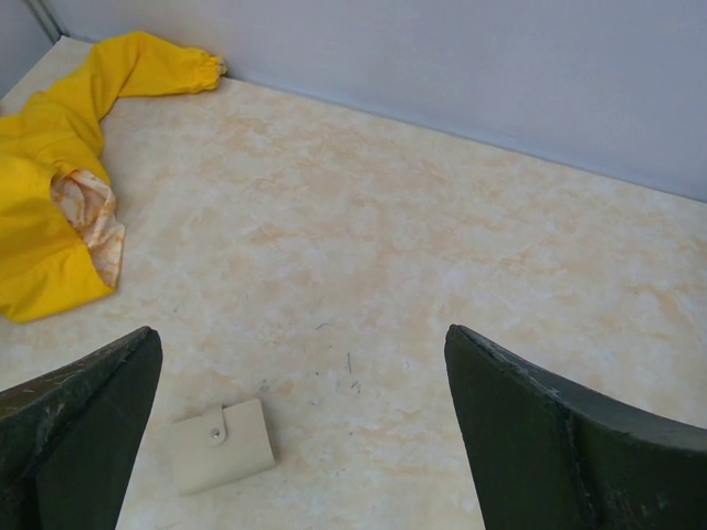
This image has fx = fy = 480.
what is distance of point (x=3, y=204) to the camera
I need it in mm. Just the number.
536
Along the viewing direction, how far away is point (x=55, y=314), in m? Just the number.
0.583
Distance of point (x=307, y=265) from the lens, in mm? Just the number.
613
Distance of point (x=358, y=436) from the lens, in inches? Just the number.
20.3
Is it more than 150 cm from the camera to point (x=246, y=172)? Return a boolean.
False
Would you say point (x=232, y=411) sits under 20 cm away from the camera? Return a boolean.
False
